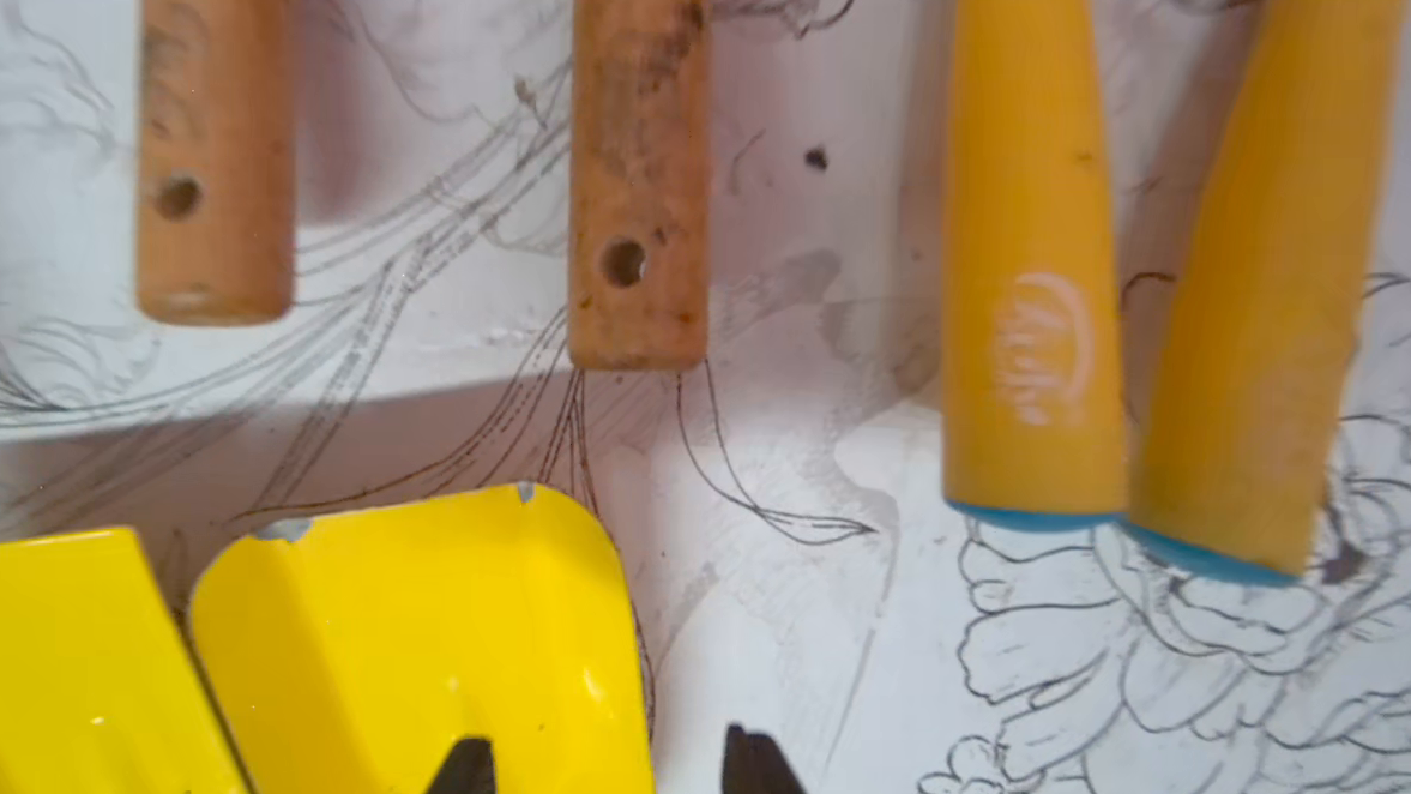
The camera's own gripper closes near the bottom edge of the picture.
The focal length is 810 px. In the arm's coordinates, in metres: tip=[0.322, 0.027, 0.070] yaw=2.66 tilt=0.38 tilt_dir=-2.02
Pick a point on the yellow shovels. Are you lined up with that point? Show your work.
Yellow shovels: at (428, 678)
Where the gripper would land: (619, 635)
Gap right in the picture ≈ -0.034 m
Gap up in the picture ≈ -0.012 m
Picture right, in the arm's axes = (cos(yaw), sin(yaw)) = (cos(2.66), sin(2.66)) = (-0.886, 0.463)
Picture up, in the arm's axes = (-sin(yaw), cos(yaw)) = (-0.463, -0.886)
Move = gap right * picture right + gap up * picture up = -0.034 * (-0.886, 0.463) + (-0.012) * (-0.463, -0.886) = (0.036, -0.005) m
New position = tip + move = (0.322, 0.027) + (0.036, -0.005) = (0.358, 0.022) m
Distance to move = sqrt(0.036^2 + (-0.005)^2) = 0.036 m
Lined up (within 0.02 m)? 0.036 >= 0.02, so no
